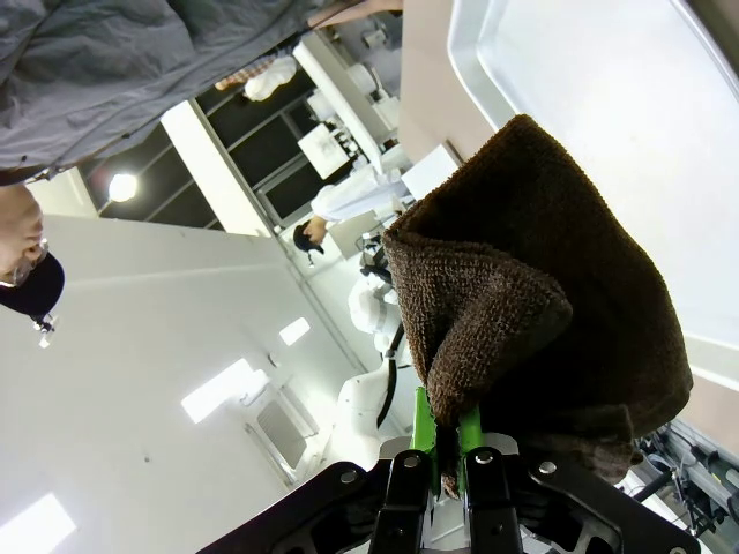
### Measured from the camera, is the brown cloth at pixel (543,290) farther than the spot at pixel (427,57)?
No.

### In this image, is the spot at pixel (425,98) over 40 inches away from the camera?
No.

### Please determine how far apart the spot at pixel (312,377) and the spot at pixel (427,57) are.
413.8 centimeters.

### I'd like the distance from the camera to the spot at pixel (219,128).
616.8 centimeters.

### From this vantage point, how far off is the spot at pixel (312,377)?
438.6 centimeters.

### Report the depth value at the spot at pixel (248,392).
315.0 centimeters.

